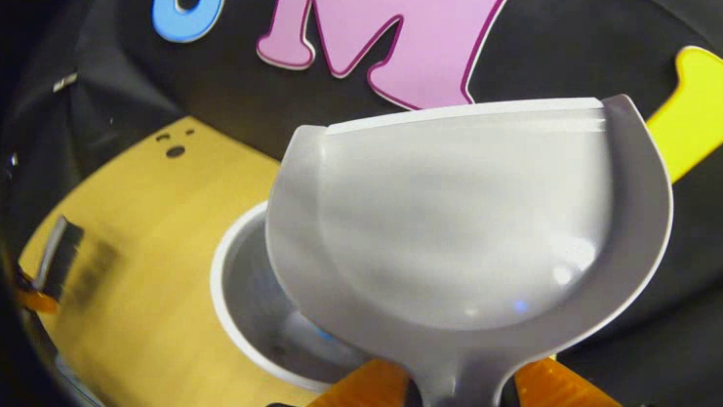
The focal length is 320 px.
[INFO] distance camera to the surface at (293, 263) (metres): 0.14
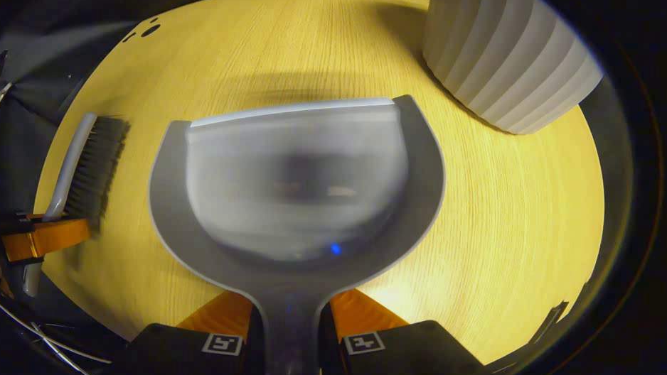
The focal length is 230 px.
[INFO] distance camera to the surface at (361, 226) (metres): 0.14
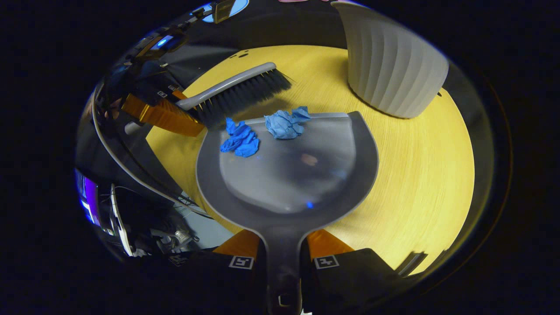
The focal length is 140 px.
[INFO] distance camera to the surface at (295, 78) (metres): 0.26
